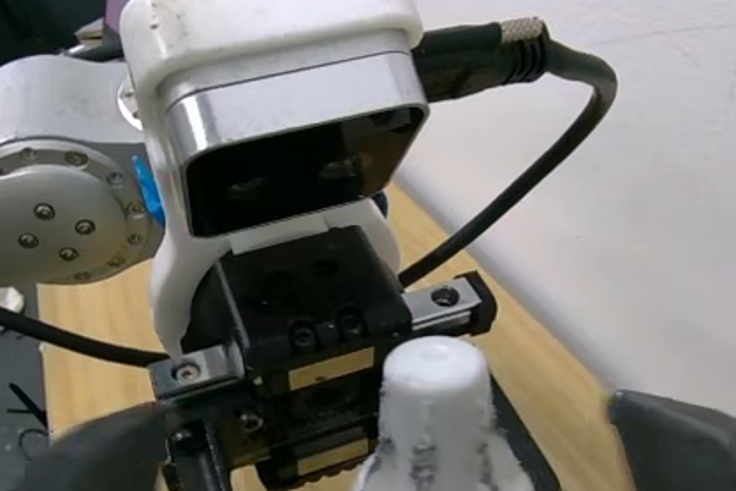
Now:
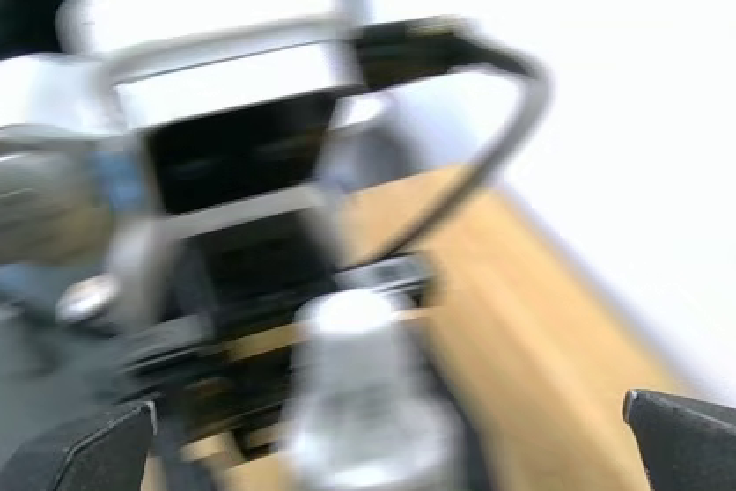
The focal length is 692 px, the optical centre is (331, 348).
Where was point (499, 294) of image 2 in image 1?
hidden
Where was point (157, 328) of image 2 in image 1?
moved
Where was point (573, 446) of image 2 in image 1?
hidden
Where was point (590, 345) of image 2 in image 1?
hidden
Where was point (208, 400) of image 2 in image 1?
moved
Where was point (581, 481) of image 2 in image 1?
hidden
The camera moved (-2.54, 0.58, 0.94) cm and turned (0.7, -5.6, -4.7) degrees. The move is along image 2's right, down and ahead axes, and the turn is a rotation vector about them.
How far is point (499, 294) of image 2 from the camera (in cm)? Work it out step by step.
Match in image 1: hidden, so can't triangulate
Estimated depth ≈ 43.5 cm
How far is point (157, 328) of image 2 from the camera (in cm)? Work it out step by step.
Match in image 1: it moved, so can't triangulate
Estimated depth ≈ 16.2 cm
